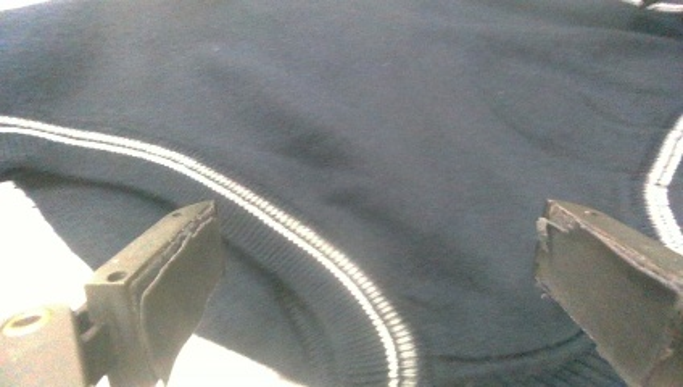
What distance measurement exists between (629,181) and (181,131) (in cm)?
21.9

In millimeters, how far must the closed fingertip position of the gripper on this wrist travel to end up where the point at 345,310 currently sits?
36

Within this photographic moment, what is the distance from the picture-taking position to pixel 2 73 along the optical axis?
0.546ft

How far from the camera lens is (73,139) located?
0.160m

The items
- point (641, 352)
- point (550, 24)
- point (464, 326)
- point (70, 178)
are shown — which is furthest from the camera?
point (550, 24)

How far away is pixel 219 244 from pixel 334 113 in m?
0.114

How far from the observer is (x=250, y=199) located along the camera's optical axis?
146mm

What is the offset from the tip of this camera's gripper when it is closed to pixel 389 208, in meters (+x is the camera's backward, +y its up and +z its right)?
(-0.039, 0.001, 0.011)

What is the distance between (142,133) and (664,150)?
26.1 centimetres

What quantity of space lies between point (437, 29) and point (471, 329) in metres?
0.195

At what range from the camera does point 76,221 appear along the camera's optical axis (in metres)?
0.147

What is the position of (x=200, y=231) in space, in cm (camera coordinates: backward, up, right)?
(-8.6, -0.9, -3.5)

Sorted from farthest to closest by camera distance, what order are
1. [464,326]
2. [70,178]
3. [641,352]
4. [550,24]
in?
[550,24], [70,178], [464,326], [641,352]

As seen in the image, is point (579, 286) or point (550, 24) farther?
point (550, 24)

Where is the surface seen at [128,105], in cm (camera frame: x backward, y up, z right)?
(-18.2, 4.6, -11.2)

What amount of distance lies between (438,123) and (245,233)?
0.383 feet

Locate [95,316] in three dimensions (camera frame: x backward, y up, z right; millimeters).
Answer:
(-62, -22, -44)

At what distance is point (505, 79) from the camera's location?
0.692 feet

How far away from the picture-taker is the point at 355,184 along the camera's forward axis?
0.523 feet

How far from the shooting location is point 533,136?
0.188 metres

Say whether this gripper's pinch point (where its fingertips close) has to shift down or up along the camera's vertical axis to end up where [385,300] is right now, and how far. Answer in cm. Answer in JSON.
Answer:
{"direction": "down", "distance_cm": 3.1}

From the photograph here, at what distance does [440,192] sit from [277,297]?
0.085 meters

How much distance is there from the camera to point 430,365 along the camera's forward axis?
0.378 feet

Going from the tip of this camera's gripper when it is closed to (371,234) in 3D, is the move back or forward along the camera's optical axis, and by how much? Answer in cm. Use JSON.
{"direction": "forward", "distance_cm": 3.2}

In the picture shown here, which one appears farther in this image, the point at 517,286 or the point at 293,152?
the point at 293,152

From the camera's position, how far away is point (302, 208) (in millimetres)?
148
